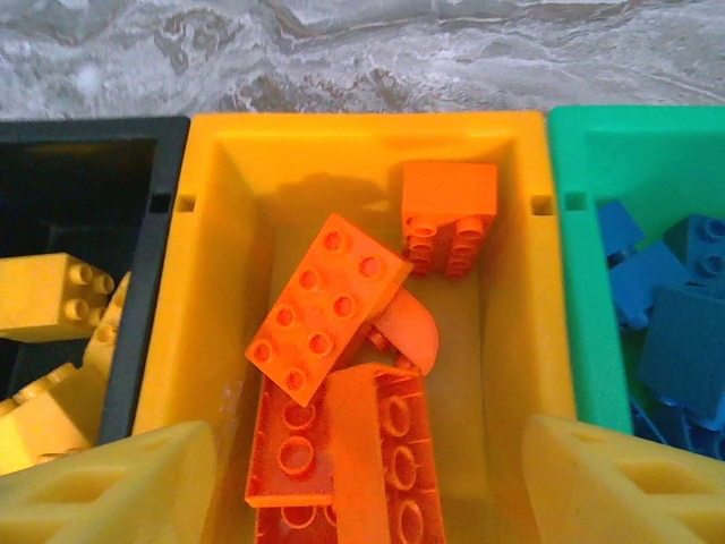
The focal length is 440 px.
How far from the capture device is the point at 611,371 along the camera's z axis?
0.116 metres

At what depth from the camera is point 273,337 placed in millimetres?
152

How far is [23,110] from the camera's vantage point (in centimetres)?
26.1

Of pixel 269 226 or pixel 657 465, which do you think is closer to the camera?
pixel 657 465

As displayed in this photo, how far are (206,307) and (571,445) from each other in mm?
112

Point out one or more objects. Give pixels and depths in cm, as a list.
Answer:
- black bin (137, 149): 15.7 cm
- yellow-orange bin (216, 285): 15.1 cm
- green bin (578, 285): 12.4 cm
- red-orange legos (330, 307): 14.9 cm

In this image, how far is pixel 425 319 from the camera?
0.169m

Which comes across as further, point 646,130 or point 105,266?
point 105,266

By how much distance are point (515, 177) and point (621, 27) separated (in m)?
0.177

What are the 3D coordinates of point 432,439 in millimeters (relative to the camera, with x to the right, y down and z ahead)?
(29, 70, 185)

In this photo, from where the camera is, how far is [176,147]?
14.9 centimetres

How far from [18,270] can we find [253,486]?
13.9cm

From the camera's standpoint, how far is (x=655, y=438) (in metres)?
0.162

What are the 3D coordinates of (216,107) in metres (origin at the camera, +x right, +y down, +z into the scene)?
(-0.084, -0.094, 0.250)

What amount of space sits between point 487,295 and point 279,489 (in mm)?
107

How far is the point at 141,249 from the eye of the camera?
139mm

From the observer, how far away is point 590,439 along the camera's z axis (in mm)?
78

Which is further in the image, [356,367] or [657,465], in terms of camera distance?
[356,367]
